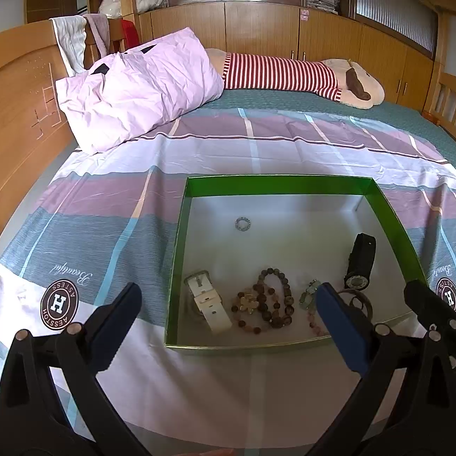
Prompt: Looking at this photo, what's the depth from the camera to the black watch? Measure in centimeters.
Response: 21.5

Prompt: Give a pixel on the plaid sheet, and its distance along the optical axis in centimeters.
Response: [105, 223], 31.7 cm

